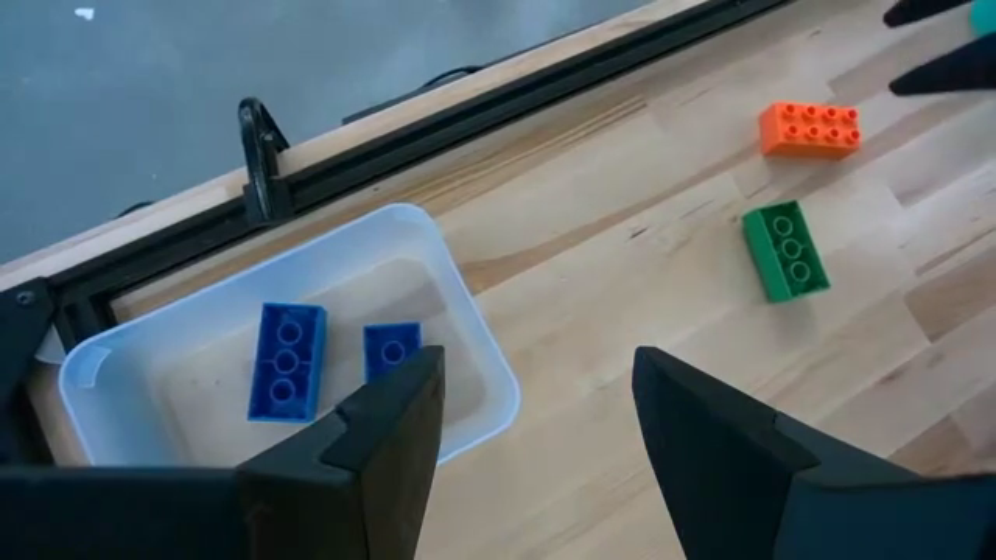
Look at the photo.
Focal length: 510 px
the red-orange block located at (806,131) less than 5.8 in from the end effector fingertips
Answer yes or no.
no
Estimate how far from the lens the green block located at (780,241) is. Report lengths in inches.
13.4
How much do the fingers need to go left or right to get in line with the blue block located at (291,324), in inches?
5.1 to the left
Is the tool tip left of the green block located at (780,241)? Answer yes or no.
yes
